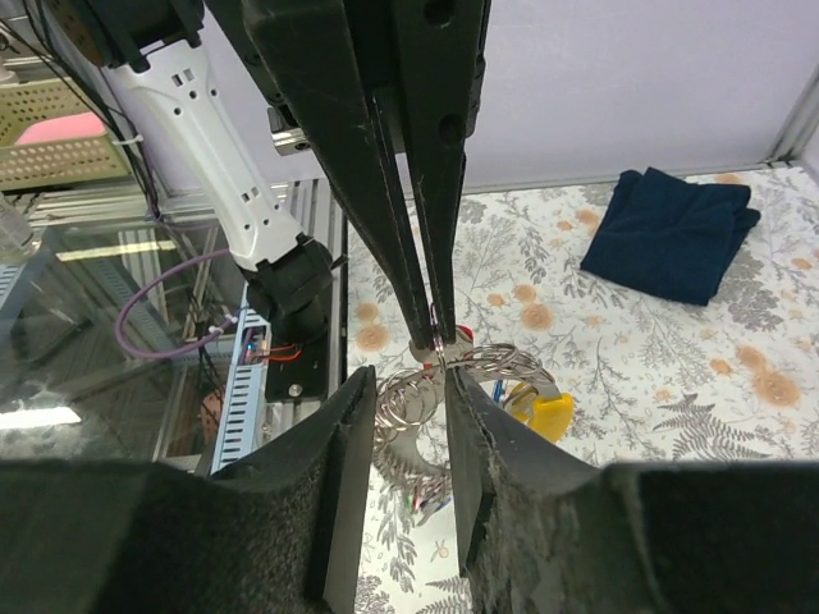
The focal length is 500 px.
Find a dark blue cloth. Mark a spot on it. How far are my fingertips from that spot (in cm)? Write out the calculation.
Where the fingertips would meet: at (411, 375), depth ≈ 14.9 cm
Dark blue cloth: at (669, 237), depth ≈ 63.7 cm
Forward = object depth − fingertip depth = 63.7 − 14.9 = 48.8 cm
Right of the fingertips ≈ 32.8 cm
Down from the fingertips ≈ -11.5 cm
Distance = √(forward² + right² + down²) = √(48.8² + 32.8² + (-11.5)²) = 59.9 cm
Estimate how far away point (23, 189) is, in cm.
84.9
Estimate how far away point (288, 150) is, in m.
0.192
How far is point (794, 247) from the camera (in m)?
0.664
